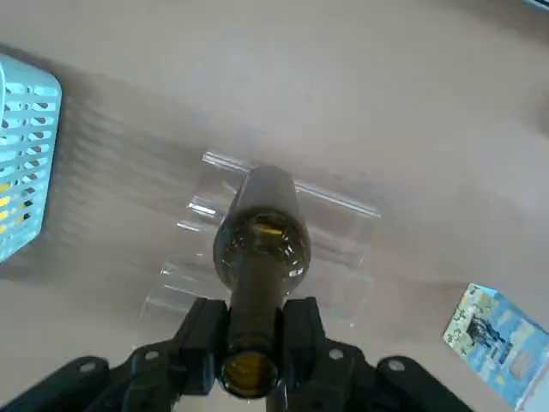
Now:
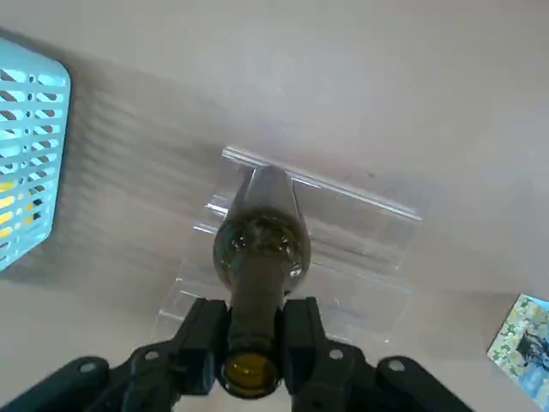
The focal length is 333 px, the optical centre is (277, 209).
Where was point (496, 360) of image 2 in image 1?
[450, 343]
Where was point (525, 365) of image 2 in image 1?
[472, 344]
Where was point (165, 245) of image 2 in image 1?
[150, 242]
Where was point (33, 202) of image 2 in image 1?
[24, 203]
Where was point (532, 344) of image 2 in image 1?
[478, 326]
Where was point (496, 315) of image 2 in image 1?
[449, 302]
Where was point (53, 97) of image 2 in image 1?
[45, 106]
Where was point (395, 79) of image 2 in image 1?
[356, 93]
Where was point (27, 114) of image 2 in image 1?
[24, 122]
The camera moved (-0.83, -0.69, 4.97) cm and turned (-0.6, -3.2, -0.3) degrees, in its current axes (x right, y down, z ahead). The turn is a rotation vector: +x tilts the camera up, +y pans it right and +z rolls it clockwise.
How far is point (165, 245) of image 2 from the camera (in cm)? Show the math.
Match in image 1: (150, 242)
Lens distortion: small
Without the rotation = (150, 242) rotated by (0.6, 3.2, 0.3) degrees = (171, 237)
Parallax in y = 237 - 245 = -8 px, too small to triangulate
Estimated depth ≈ 49.0 cm
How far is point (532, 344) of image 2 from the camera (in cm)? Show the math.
Match in image 1: (478, 326)
Lens distortion: small
Without the rotation = (478, 326) rotated by (0.6, 3.2, 0.3) degrees = (503, 327)
Parallax in x = 503 - 532 = -29 px
Pixels from centre = 503 - 277 = 226 px
Depth = (focal length * move right - pixels from centre * move ahead) / parallax = (333 * (-0.83) - 226 * 4.97) / (-29) = (-276.39 - 1123.22) / (-29) = -1399.61 / (-29) = 48.3 cm
